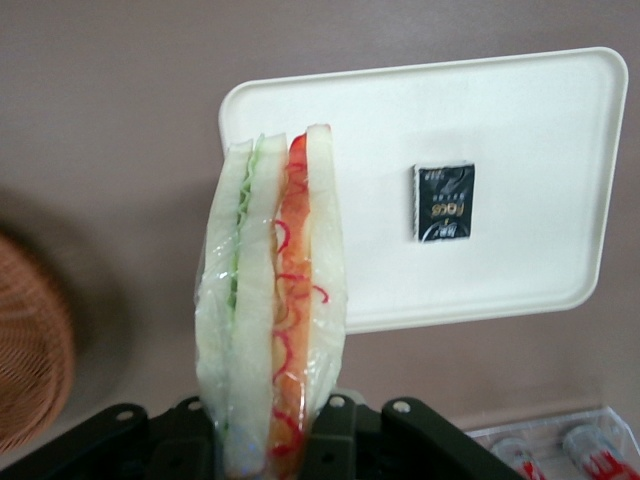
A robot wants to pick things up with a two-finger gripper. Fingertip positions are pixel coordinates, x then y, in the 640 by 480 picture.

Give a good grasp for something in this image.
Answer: [[400, 201], [475, 197]]

